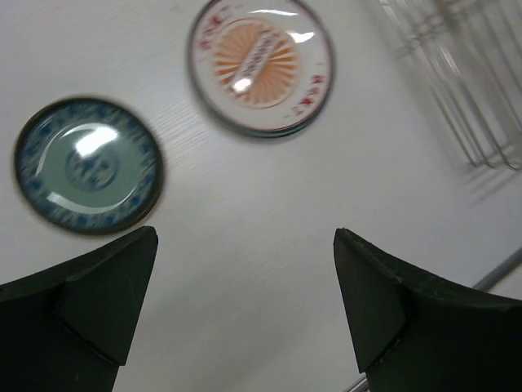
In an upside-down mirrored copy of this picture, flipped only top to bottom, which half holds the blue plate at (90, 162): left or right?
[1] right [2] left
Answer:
2
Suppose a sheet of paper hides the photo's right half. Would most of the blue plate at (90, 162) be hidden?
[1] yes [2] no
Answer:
2
